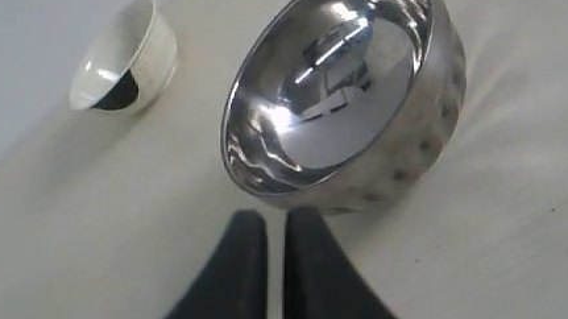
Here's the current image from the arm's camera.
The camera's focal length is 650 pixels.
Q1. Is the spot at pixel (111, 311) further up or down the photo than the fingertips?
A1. down

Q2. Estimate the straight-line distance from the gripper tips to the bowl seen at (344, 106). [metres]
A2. roughly 0.222 meters

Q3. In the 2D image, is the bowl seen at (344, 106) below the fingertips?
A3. no

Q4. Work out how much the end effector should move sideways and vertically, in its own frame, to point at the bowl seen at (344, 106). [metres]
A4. right: 0.039 meters; down: 0.058 meters

